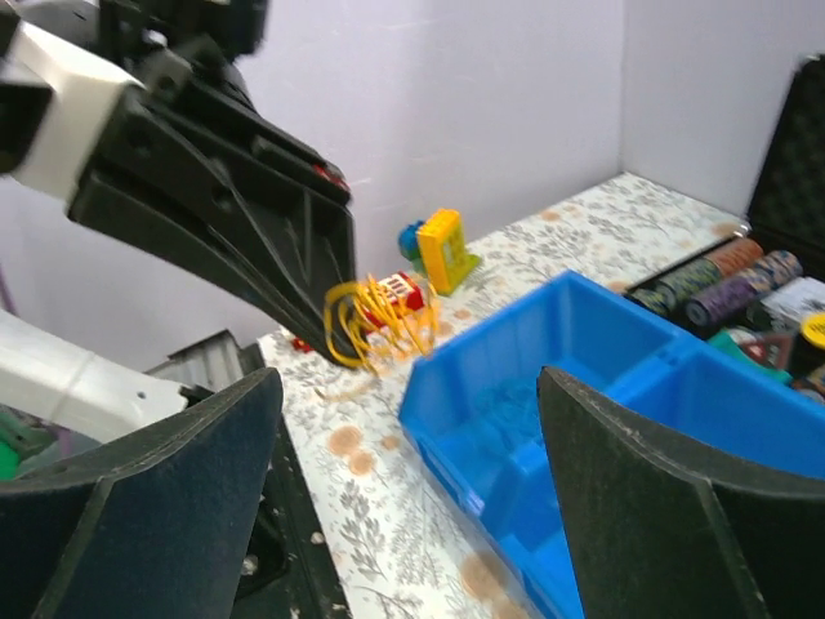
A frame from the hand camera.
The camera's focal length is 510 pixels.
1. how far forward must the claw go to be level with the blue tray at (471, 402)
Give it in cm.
About 20 cm, forward only.
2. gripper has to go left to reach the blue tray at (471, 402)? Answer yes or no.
No.
